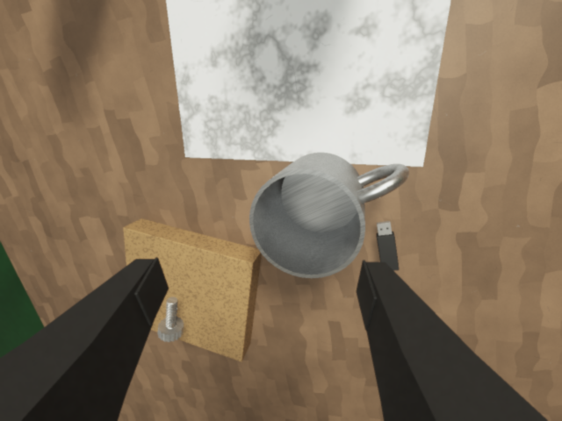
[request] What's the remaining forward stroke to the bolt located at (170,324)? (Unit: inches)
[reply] ~4.7in
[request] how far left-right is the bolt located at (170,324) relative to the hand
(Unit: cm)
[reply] left by 12.4cm
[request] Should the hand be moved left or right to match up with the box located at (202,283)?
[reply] left
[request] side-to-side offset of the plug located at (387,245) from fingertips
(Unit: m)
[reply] right by 0.103m
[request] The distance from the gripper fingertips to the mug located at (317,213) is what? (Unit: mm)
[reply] ~185mm
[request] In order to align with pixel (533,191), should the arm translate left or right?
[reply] right
